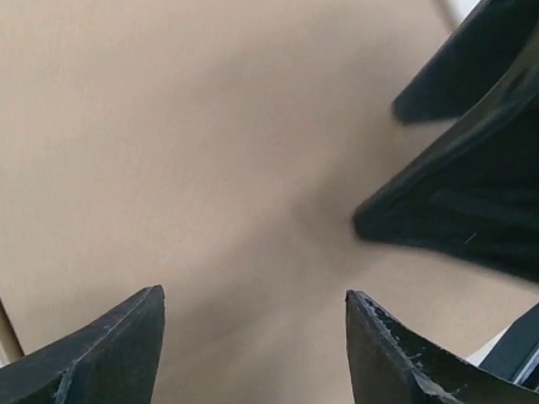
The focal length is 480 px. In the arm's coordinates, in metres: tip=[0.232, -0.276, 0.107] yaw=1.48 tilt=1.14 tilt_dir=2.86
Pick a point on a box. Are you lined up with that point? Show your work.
Box: pixel (152, 99)
Spot straight below the gripper: (222, 307)
Gap right in the image ≈ -0.031 m
Gap up in the image ≈ 0.078 m
Image right, in the arm's axes = (cos(yaw), sin(yaw)) = (cos(1.48), sin(1.48)) = (0.091, 0.996)
Image up, in the arm's axes = (-sin(yaw), cos(yaw)) = (-0.996, 0.091)
Move = gap right × image right + gap up × image up = -0.031 × (0.091, 0.996) + 0.078 × (-0.996, 0.091) = (-0.081, -0.024) m
Target = tip + move = (0.232, -0.276) + (-0.081, -0.024) = (0.151, -0.300) m
Distance to move = √((-0.081)² + (-0.024)²) = 0.084 m
Lined up (within 0.02 m)? 0.084 ≥ 0.02, so no
